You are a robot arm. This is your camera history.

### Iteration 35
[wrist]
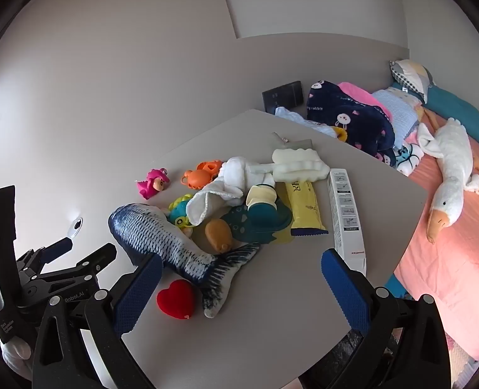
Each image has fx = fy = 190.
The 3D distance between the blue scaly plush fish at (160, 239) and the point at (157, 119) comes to 31 cm.
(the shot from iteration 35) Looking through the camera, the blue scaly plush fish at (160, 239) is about 21 cm away.

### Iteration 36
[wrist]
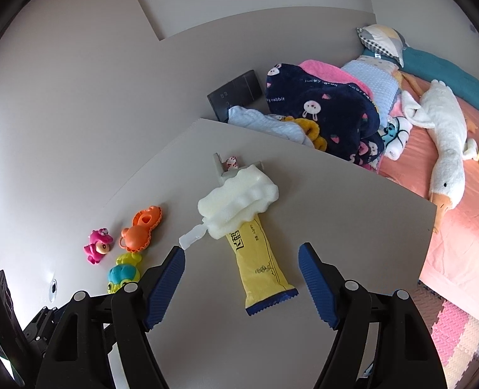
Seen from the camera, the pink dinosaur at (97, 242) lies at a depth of 24 cm.
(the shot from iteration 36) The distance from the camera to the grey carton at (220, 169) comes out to 24 cm.
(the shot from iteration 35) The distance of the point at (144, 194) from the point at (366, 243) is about 36 cm.
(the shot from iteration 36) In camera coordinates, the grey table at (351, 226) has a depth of 17 cm.
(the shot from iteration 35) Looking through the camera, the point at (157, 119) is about 40 cm away.
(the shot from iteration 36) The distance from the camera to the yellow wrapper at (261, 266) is 16 cm.
